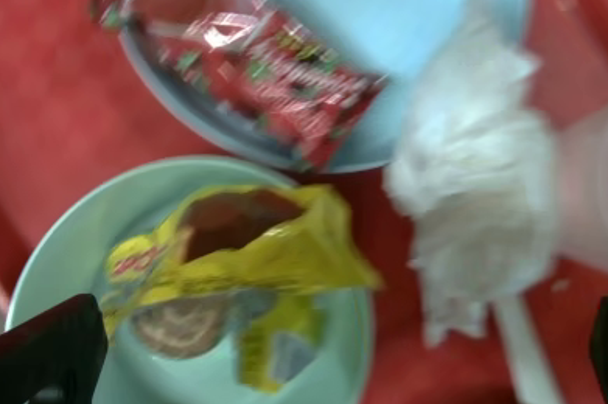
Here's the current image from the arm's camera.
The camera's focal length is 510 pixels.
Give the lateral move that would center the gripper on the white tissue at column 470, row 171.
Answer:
Right 42 millimeters.
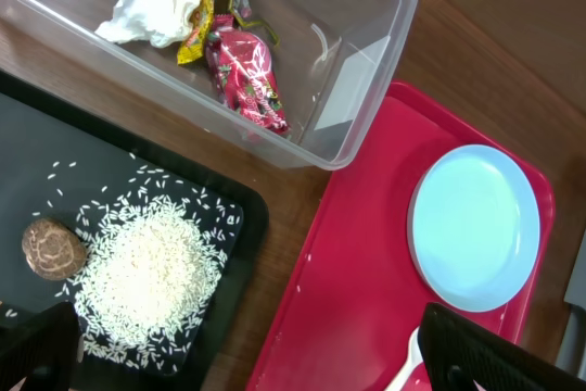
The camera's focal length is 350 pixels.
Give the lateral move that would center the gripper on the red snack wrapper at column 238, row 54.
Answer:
Left 12 millimeters.
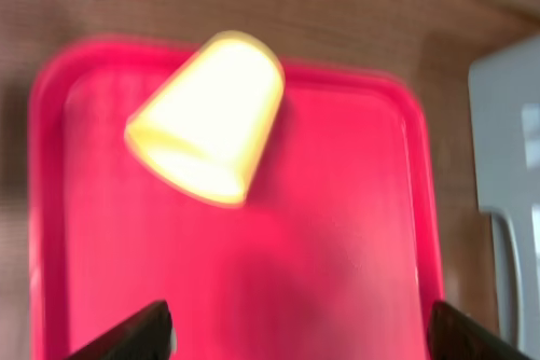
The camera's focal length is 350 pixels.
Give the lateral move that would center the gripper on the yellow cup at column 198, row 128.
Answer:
Left 53 millimeters.
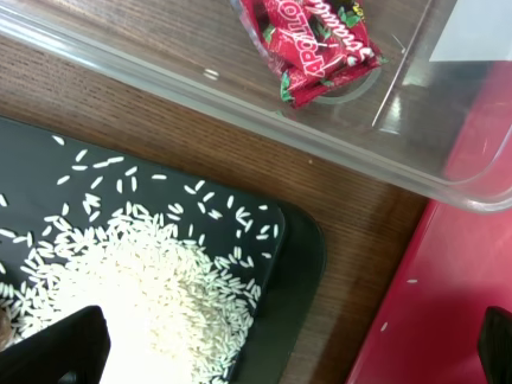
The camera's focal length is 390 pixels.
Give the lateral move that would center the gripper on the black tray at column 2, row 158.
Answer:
Left 126 millimeters.
